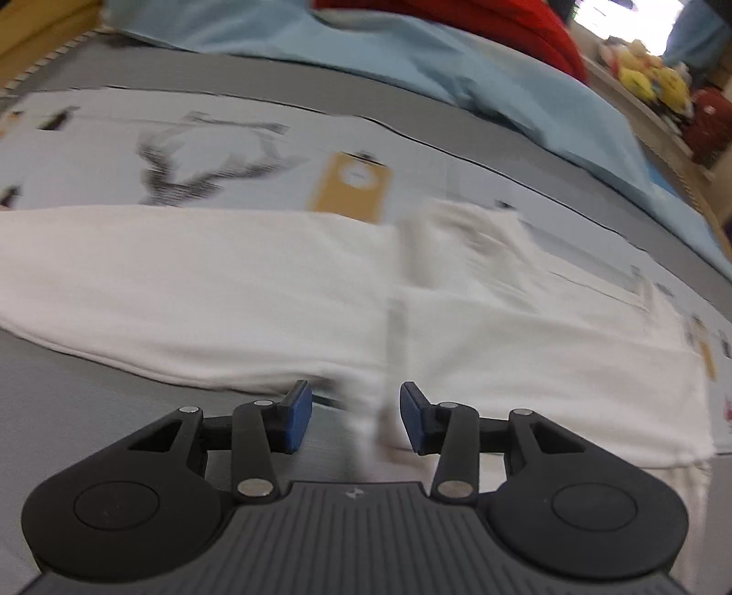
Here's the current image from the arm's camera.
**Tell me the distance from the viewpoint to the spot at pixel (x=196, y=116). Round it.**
The spot at pixel (x=196, y=116) sits about 32 centimetres away.

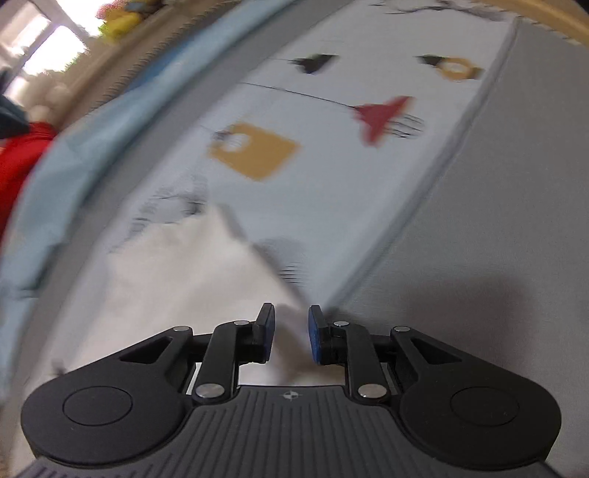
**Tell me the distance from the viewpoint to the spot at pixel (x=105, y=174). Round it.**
The spot at pixel (x=105, y=174) sits about 42 centimetres away.

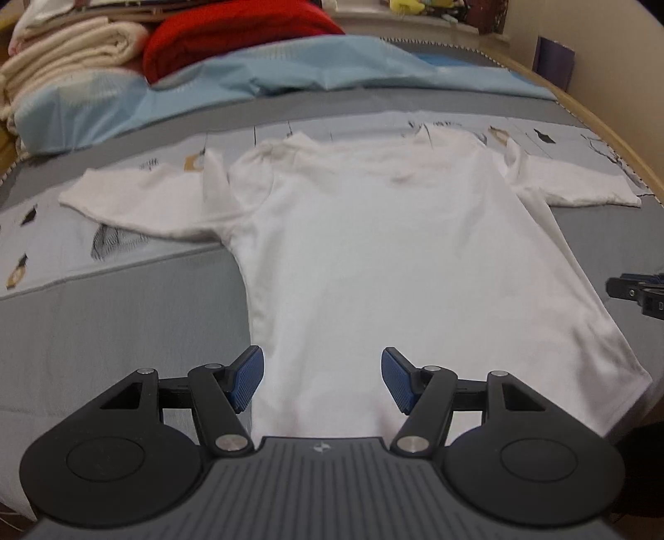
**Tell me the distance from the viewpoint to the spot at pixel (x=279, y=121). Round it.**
The spot at pixel (x=279, y=121) sits about 55 centimetres away.

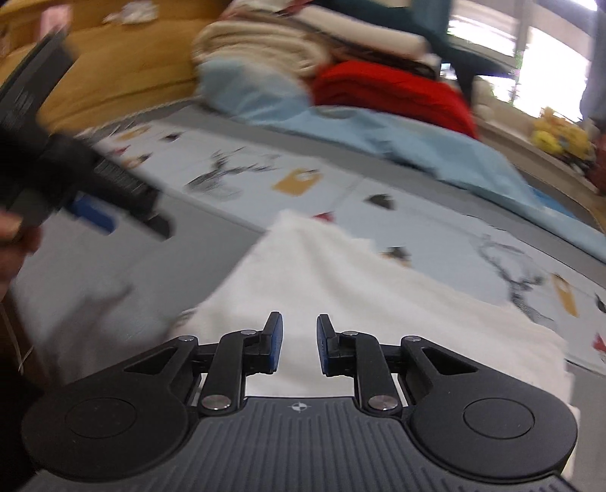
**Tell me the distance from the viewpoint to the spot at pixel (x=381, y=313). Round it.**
The spot at pixel (x=381, y=313) sits about 32 centimetres away.

